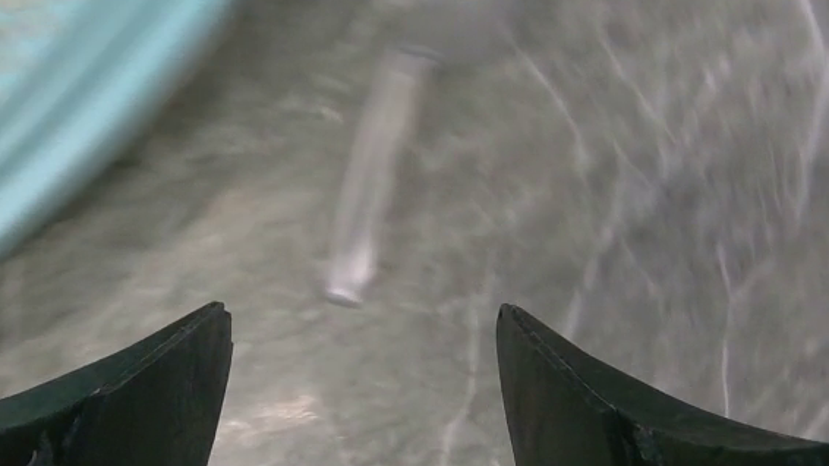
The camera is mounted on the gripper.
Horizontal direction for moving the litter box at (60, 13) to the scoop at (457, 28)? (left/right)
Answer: right
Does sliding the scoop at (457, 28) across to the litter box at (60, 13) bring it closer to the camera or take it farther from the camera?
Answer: closer
